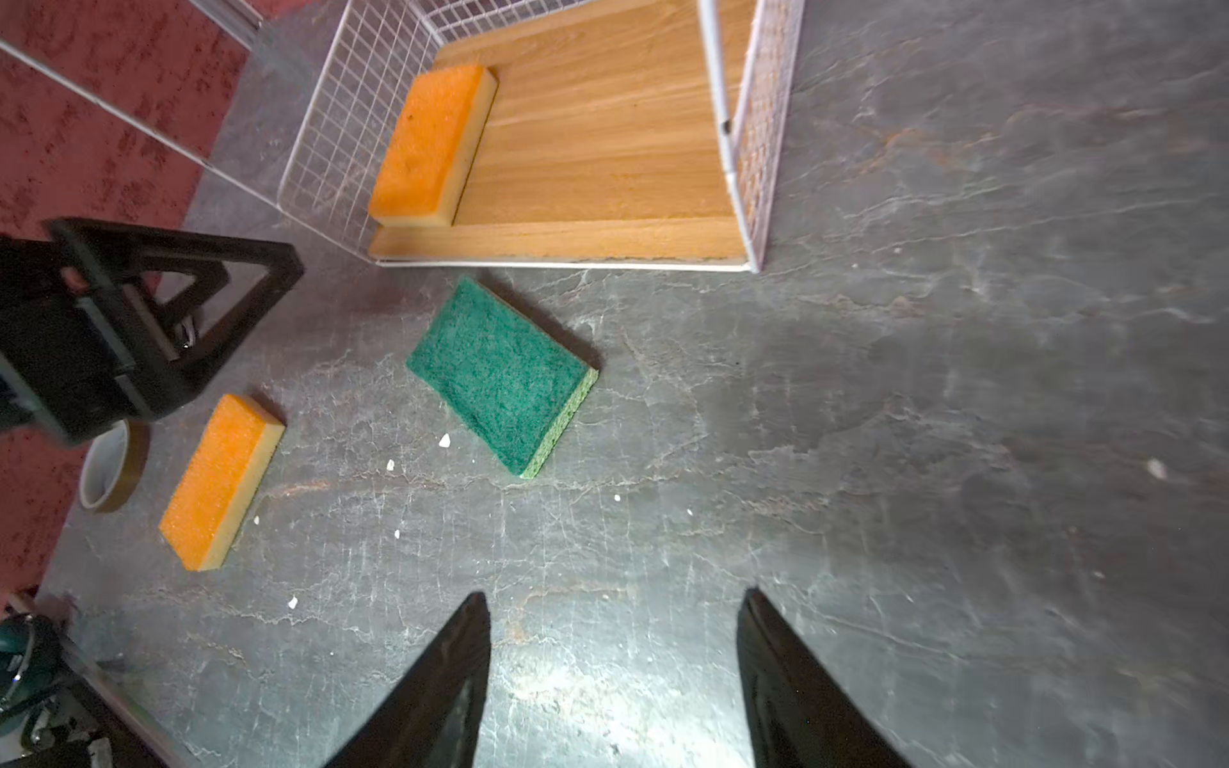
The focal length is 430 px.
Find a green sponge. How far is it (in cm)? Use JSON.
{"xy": [502, 374], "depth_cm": 25.1}
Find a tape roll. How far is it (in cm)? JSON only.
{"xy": [109, 477], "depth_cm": 45.0}
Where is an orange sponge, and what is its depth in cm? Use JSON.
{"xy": [218, 479], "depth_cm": 34.2}
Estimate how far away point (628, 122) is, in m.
0.27
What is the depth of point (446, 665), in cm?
7.3
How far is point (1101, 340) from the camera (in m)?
0.17
